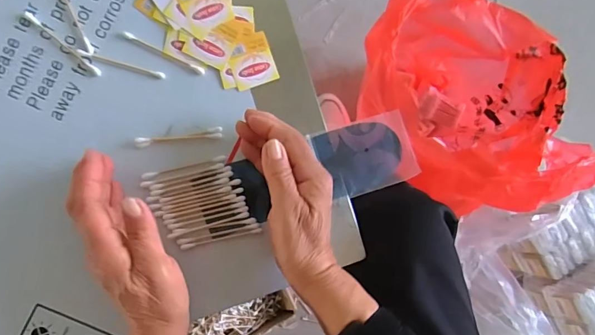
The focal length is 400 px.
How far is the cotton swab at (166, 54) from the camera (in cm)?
35.2
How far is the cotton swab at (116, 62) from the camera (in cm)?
34.8
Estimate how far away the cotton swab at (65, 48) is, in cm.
33.9
